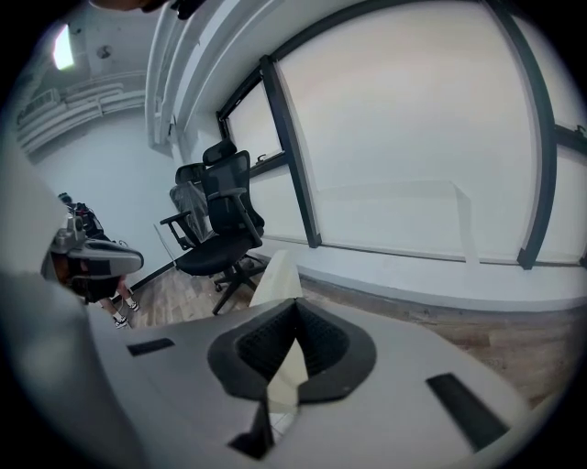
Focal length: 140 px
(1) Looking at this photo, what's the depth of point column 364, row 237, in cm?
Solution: Approximately 100.4 centimetres.
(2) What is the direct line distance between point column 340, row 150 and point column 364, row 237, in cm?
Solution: Just about 66.3 centimetres.
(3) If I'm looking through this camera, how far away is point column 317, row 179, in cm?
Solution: That's 104.5 centimetres.
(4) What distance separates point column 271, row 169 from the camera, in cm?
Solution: Looks like 124.6 centimetres.
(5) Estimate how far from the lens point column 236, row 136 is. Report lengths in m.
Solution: I'd estimate 1.357 metres.
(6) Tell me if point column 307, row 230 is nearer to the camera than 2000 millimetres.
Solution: yes
